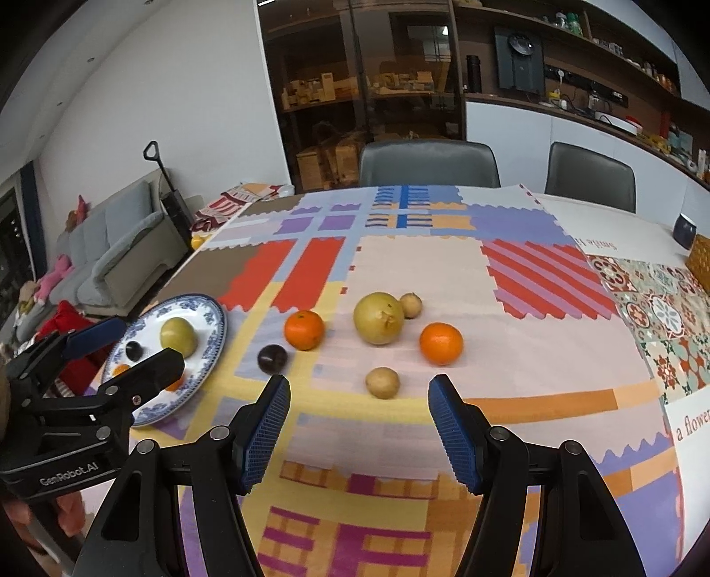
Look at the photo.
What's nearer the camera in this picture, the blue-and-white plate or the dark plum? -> the dark plum
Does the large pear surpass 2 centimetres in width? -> yes
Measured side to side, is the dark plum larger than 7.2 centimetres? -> no
